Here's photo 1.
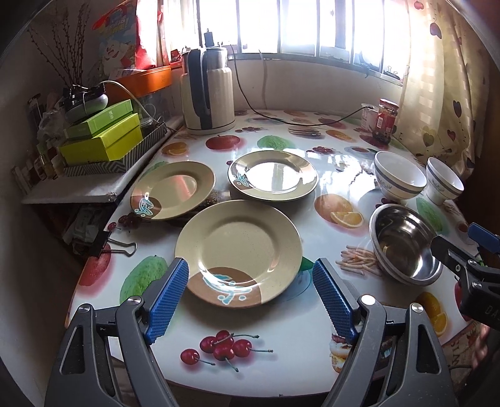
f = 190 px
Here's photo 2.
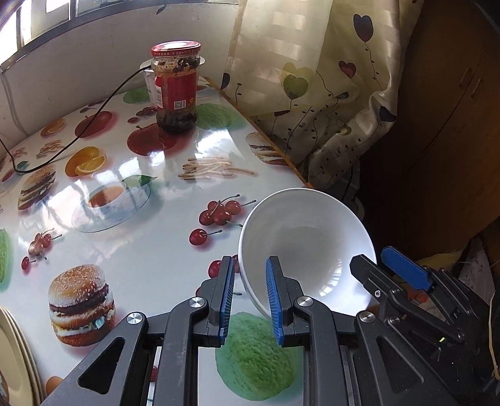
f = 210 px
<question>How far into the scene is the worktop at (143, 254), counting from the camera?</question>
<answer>18.0 cm</answer>
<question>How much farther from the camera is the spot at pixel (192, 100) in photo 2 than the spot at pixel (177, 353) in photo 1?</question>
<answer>12.2 cm</answer>
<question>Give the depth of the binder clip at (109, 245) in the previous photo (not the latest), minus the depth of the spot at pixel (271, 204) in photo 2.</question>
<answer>8.6 cm</answer>
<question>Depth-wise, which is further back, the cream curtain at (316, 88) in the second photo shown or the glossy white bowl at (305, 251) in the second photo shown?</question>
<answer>the cream curtain</answer>
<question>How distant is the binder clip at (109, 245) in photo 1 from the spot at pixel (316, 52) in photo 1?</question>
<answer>80.6 cm</answer>
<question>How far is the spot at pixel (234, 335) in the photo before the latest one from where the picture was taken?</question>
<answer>15.6 cm</answer>
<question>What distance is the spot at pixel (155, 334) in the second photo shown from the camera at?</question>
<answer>6.1 cm</answer>
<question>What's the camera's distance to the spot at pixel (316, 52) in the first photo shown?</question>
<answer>48.4 cm</answer>
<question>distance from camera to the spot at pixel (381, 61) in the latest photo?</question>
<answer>26.6 cm</answer>
